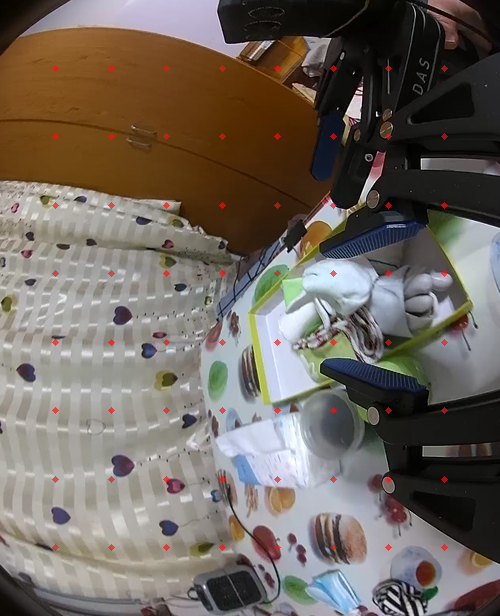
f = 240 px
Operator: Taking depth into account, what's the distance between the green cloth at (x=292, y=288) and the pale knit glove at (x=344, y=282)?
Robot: 4.6 inches.
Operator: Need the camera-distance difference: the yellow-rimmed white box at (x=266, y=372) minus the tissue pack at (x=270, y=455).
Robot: 4.6 inches.
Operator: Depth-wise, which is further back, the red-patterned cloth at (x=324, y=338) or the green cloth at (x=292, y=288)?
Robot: The green cloth.
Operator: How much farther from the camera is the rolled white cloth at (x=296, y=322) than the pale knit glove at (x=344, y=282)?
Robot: 3.4 inches.
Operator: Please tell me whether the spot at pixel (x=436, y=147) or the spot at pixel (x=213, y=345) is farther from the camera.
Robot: The spot at pixel (x=213, y=345).
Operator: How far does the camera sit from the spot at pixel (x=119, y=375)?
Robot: 23.0 inches.
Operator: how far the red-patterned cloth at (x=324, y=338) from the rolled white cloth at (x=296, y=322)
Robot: 2.2 inches.
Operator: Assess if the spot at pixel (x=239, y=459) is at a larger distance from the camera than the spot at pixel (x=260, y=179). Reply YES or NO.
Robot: NO.
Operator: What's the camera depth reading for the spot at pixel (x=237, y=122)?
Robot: 27.0 inches.
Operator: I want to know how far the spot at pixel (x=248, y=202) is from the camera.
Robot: 38.7 inches.
